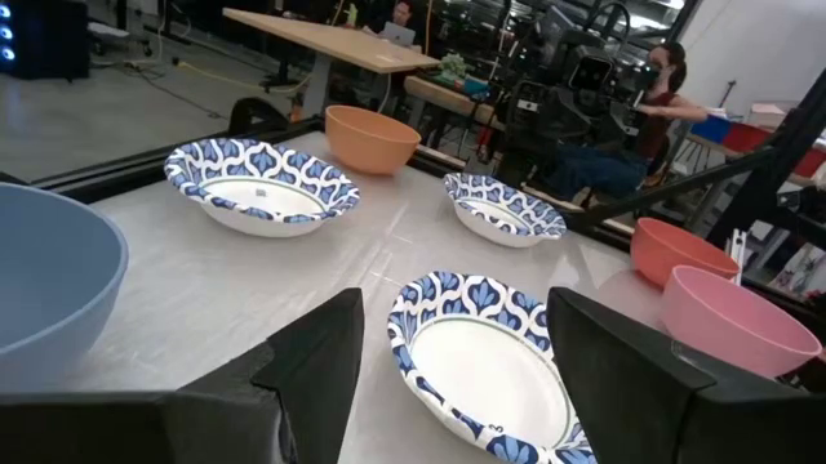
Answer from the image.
need to line the fingers up with the pink bowl at (720, 320), which way, left or right?
=> Right.
Euclidean distance, fingertips → the blue bowl at (65, 253)? Report lengths in inches.
=> Approx. 10.0 inches.
How far would my fingertips travel in a straight line to get to the patterned bowl at (265, 187)? Report lengths in inches.
=> Approx. 17.4 inches.
wrist cam says up or down from the tool axis for the pink bowl at (720, 320)?
=> Down.
